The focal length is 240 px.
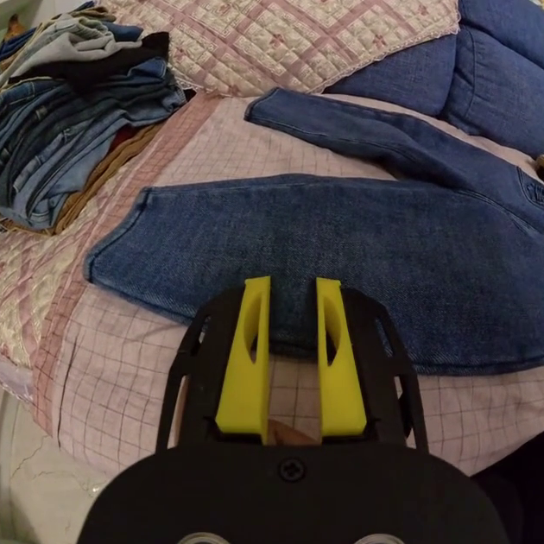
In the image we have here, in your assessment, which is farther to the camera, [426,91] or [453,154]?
[426,91]

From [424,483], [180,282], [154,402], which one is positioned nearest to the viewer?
[424,483]

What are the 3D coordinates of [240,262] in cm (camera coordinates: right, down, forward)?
(-2.8, -0.8, 21.3)

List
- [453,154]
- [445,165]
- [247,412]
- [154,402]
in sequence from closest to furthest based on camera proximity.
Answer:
[247,412]
[154,402]
[445,165]
[453,154]

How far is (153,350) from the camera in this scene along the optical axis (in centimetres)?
18.5

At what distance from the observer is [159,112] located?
1.542 ft

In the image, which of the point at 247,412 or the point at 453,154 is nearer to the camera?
the point at 247,412

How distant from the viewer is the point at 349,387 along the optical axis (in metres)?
0.07

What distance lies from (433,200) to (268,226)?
8.09 inches

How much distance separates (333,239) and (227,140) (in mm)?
298

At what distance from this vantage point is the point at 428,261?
0.20 metres

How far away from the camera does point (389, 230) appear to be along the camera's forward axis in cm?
22.4

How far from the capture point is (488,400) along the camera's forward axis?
133mm

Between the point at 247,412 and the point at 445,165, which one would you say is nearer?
the point at 247,412

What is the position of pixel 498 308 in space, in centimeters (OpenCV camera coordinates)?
(21.3, 3.2, 16.4)

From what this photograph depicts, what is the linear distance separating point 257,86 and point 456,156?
0.48m

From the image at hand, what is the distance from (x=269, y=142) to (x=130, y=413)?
40.8cm

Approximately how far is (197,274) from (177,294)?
0.081ft

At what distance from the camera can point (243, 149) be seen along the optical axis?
1.203 ft

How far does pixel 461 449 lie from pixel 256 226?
0.882ft

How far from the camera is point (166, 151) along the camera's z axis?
389mm

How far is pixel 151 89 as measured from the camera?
0.41m

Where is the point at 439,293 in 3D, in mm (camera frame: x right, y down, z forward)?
(146, 17, 179)
